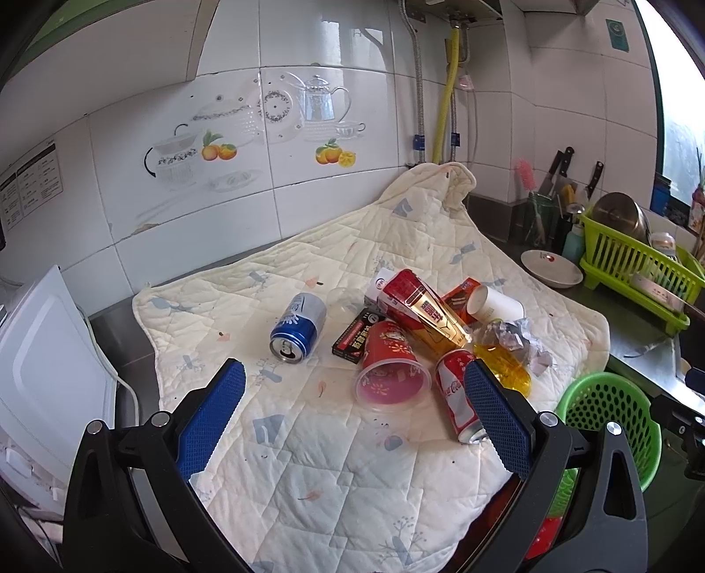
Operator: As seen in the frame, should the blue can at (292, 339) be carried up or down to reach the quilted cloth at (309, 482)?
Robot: down
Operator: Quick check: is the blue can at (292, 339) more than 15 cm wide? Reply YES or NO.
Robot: NO
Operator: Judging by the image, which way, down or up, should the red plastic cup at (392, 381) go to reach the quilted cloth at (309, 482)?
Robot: down
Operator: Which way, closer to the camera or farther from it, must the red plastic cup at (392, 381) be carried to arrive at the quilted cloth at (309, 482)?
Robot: closer
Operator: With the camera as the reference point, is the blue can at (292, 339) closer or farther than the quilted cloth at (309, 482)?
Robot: farther
